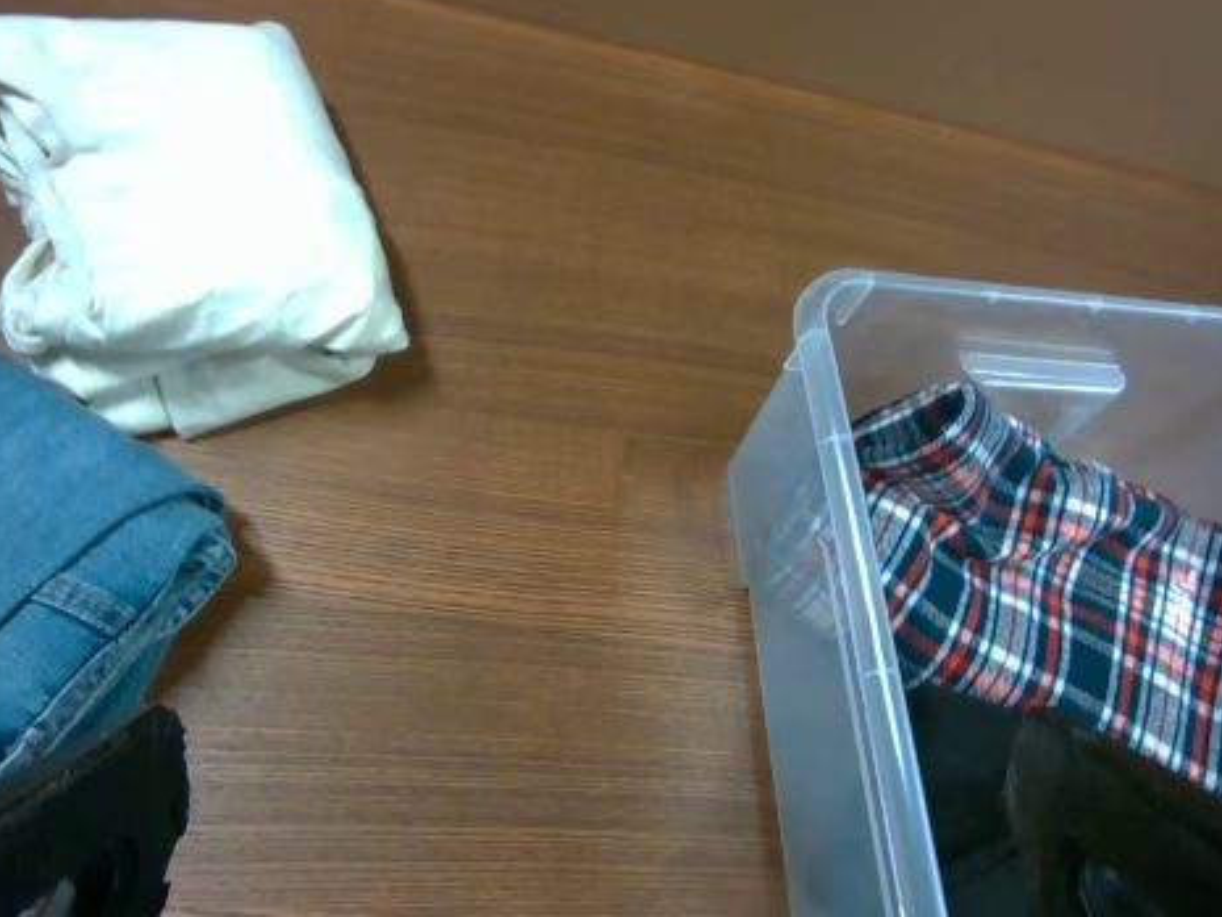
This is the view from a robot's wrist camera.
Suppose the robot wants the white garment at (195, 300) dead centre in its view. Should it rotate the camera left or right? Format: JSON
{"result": "left"}

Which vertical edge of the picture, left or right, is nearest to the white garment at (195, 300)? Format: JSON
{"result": "left"}

